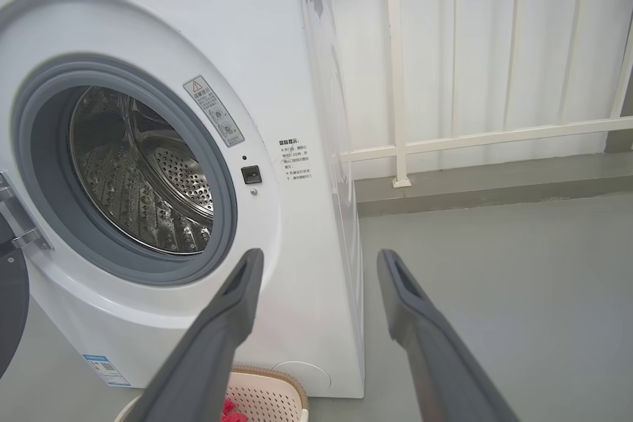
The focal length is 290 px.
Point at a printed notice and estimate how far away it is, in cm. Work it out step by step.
Pixel: (197, 88)
Edges: (191, 80), (238, 142)
Size in pixels = sqrt((238 - 191)^2 + (142 - 80)^2) = 78 px
True size ≈ 8.1 cm
Depth = focal length * true size / size in pixels = 290 * 8.1 / 78 = 30.1 cm
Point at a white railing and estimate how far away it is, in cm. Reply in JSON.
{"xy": [632, 122], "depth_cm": 91.3}
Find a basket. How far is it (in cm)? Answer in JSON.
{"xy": [265, 391], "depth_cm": 45.0}
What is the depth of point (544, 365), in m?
0.507
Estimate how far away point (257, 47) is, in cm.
26.6
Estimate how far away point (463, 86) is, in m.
0.990
